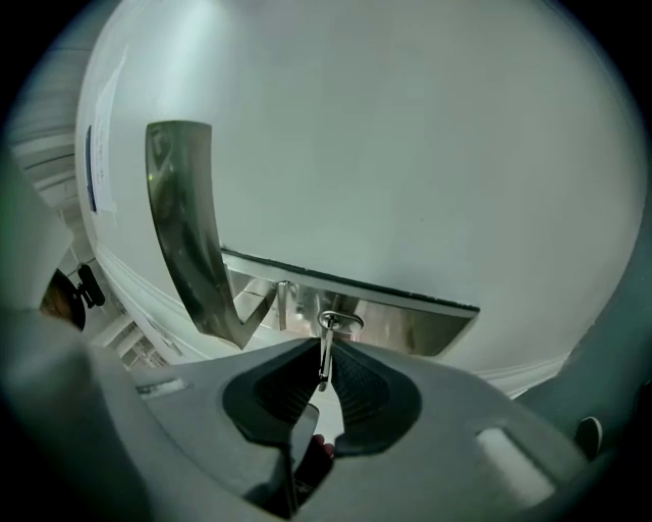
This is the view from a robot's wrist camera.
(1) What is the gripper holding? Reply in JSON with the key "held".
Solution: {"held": "key"}
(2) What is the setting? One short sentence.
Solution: The camera is up close to a plain white door indoors.
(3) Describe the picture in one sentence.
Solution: A gripper with black fingers holds a key at the lock of a white door with a shiny metal handle and plate.
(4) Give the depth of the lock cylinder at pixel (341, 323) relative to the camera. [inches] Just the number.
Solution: 4.8
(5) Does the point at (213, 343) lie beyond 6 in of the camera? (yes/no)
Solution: yes
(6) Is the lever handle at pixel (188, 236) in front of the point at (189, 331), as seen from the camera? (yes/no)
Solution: yes
